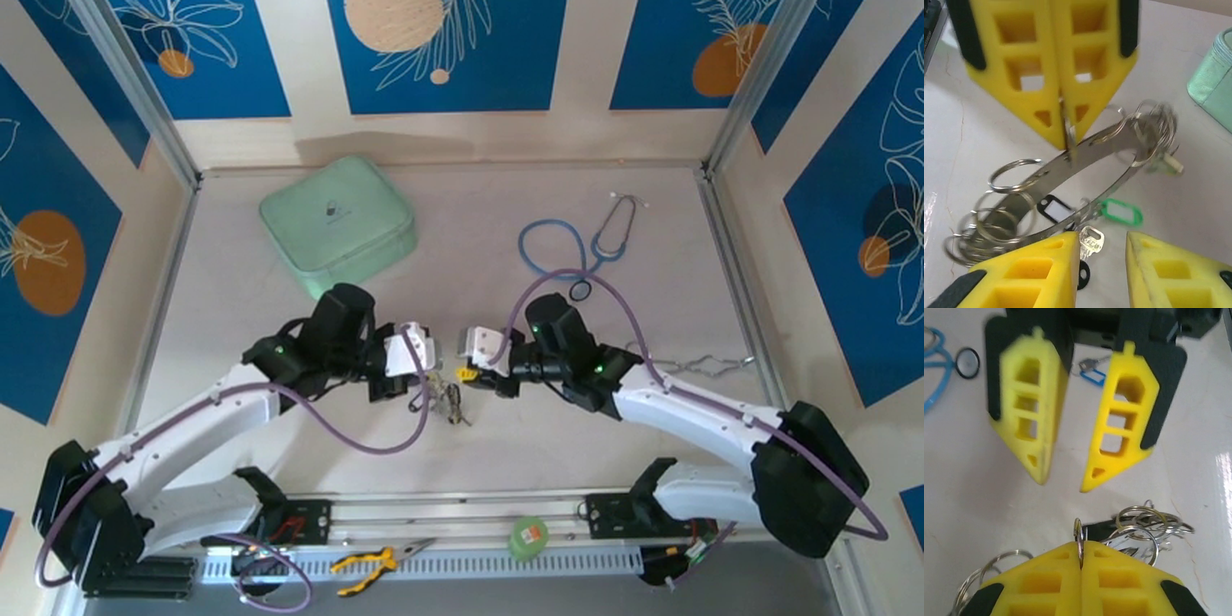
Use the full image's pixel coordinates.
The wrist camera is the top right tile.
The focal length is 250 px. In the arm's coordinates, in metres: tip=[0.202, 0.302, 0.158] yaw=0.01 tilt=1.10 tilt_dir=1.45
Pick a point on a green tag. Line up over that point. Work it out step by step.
Green tag: at (1120, 212)
Where the gripper would land: (1059, 290)
Offset right in the picture ≈ 0.057 m
Offset up in the picture ≈ 0.074 m
Picture right, in the arm's axes = (cos(yaw), sin(yaw)) = (cos(0.01), sin(0.01)) = (1.000, 0.010)
Picture up, in the arm's axes = (-sin(yaw), cos(yaw)) = (-0.010, 1.000)
Move = offset right * picture right + offset up * picture up = 0.057 * (1.000, 0.010) + 0.074 * (-0.010, 1.000) = (0.056, 0.075) m
Goal = tip + move = (0.202, 0.302) + (0.056, 0.075) = (0.258, 0.377) m
Length of the move = sqrt(0.056^2 + 0.075^2) = 0.094 m
Already lined up (within 0.02 m)? 0.094 >= 0.02, so no
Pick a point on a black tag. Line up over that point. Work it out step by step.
Black tag: at (1054, 208)
Where the gripper would land: (1059, 290)
Offset right in the picture ≈ -0.011 m
Offset up in the picture ≈ 0.072 m
Picture right, in the arm's axes = (cos(yaw), sin(yaw)) = (cos(0.01), sin(0.01)) = (1.000, 0.010)
Picture up, in the arm's axes = (-sin(yaw), cos(yaw)) = (-0.010, 1.000)
Move = offset right * picture right + offset up * picture up = -0.011 * (1.000, 0.010) + 0.072 * (-0.010, 1.000) = (-0.012, 0.072) m
Goal = tip + move = (0.202, 0.302) + (-0.012, 0.072) = (0.190, 0.374) m
Length of the move = sqrt((-0.012)^2 + 0.072^2) = 0.073 m
Already lined up (within 0.02 m)? 0.073 >= 0.02, so no
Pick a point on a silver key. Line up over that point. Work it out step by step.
Silver key: at (1093, 241)
Where the gripper would land: (1059, 290)
Offset right in the picture ≈ 0.028 m
Offset up in the picture ≈ 0.043 m
Picture right, in the arm's axes = (cos(yaw), sin(yaw)) = (cos(0.01), sin(0.01)) = (1.000, 0.010)
Picture up, in the arm's axes = (-sin(yaw), cos(yaw)) = (-0.010, 1.000)
Move = offset right * picture right + offset up * picture up = 0.028 * (1.000, 0.010) + 0.043 * (-0.010, 1.000) = (0.028, 0.043) m
Goal = tip + move = (0.202, 0.302) + (0.028, 0.043) = (0.230, 0.345) m
Length of the move = sqrt(0.028^2 + 0.043^2) = 0.051 m
Already lined up (within 0.02 m)? 0.051 >= 0.02, so no
